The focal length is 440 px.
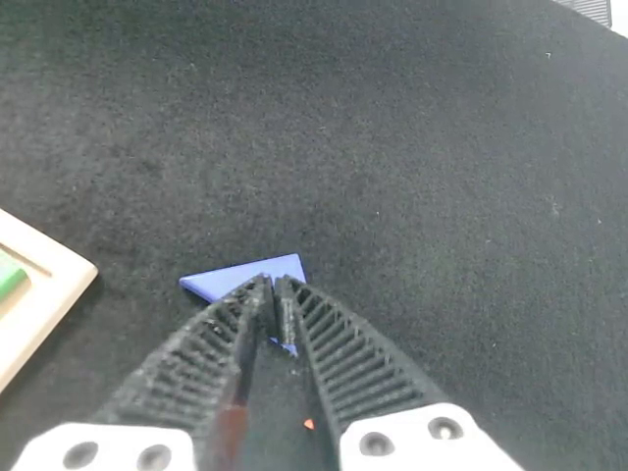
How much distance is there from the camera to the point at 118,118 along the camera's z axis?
200 millimetres

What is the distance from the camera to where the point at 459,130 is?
240 millimetres

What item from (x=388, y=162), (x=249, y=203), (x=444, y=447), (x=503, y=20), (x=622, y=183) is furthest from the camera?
(x=503, y=20)

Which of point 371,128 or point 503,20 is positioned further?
point 503,20

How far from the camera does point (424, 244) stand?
0.209 m

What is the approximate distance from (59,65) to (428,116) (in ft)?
0.596

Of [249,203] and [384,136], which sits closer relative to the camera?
[249,203]

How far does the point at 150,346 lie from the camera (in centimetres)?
16.6

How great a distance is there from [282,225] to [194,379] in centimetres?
11.0

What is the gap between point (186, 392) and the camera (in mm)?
89

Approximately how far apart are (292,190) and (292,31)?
0.096 meters

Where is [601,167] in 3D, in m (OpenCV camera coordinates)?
(0.165, -0.035, 0.252)

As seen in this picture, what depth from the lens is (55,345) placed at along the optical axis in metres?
0.160

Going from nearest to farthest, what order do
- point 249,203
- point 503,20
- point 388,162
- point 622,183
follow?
point 249,203 → point 388,162 → point 622,183 → point 503,20

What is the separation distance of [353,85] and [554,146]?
0.389 ft

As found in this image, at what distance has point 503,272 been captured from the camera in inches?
8.36

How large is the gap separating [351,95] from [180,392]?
0.601 ft

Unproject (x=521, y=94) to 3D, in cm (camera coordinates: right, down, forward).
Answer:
(12.4, -7.8, 26.1)

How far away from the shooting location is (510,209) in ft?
0.745

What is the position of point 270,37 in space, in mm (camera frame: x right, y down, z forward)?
(-20, -101, 236)

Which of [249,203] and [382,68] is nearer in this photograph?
[249,203]

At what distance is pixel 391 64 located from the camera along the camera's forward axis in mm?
248

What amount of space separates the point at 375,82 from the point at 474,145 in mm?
63
